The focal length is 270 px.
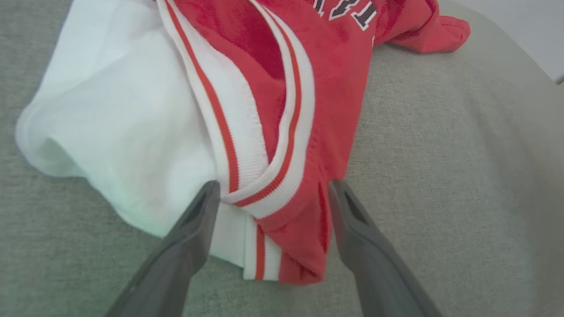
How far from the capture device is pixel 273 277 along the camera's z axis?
0.113 metres

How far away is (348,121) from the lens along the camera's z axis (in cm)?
15.0

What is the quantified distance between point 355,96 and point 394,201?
0.063 meters

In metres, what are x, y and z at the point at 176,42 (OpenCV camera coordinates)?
(-0.046, -0.051, 0.120)

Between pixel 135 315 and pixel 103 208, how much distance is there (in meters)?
0.057

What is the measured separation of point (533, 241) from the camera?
0.623ft

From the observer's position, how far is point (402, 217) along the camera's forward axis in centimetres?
14.9

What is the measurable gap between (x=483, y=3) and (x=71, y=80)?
3.098ft

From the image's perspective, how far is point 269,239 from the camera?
0.378 feet

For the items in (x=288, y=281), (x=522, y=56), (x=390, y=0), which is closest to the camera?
(x=288, y=281)

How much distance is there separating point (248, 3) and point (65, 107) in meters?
0.098

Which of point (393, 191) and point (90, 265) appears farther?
point (393, 191)

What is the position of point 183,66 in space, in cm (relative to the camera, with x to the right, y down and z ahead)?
(-4.3, -4.0, 11.8)

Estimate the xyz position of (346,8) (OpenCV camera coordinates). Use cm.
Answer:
(4.2, -9.7, 18.3)

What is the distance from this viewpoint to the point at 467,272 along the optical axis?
0.512ft

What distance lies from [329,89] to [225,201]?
7.7 centimetres

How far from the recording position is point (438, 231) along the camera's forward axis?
0.156 metres

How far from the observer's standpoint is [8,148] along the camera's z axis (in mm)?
93

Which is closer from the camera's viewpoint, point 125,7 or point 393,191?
point 125,7

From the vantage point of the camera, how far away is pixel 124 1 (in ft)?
0.429

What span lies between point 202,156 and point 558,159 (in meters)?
0.334

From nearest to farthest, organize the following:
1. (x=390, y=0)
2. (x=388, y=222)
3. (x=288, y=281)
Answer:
(x=288, y=281) → (x=388, y=222) → (x=390, y=0)

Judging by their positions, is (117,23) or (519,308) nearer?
(117,23)
